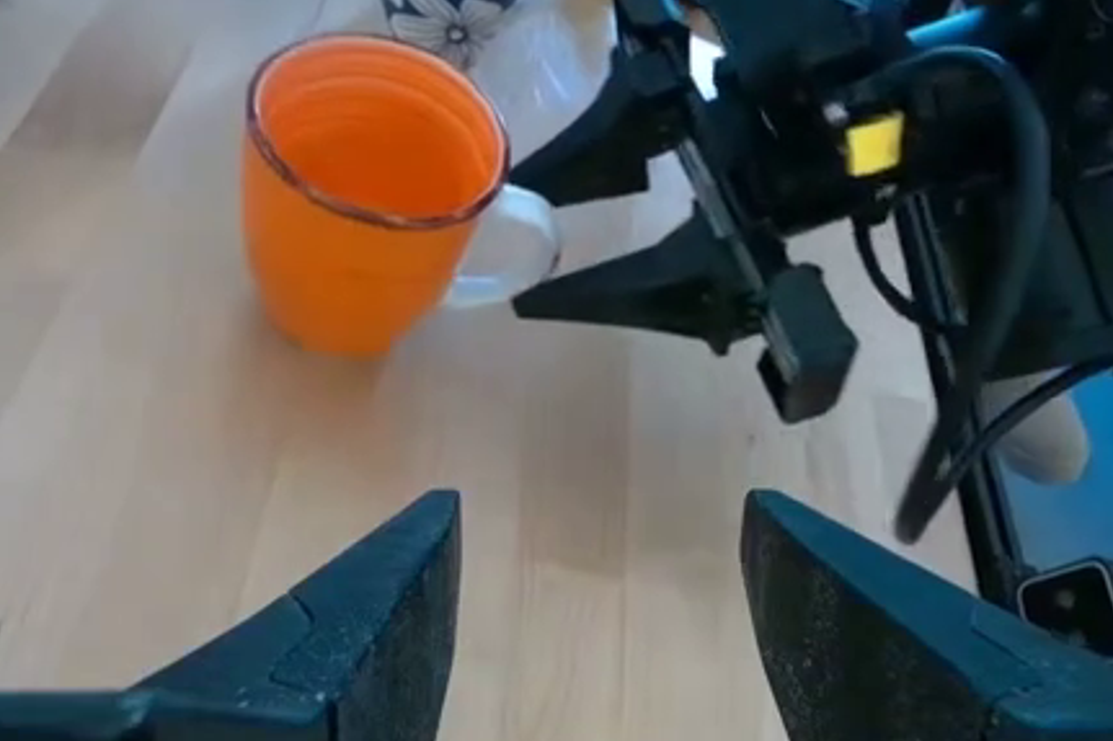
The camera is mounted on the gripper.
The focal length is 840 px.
the orange mug grasp width - 97 millimetres
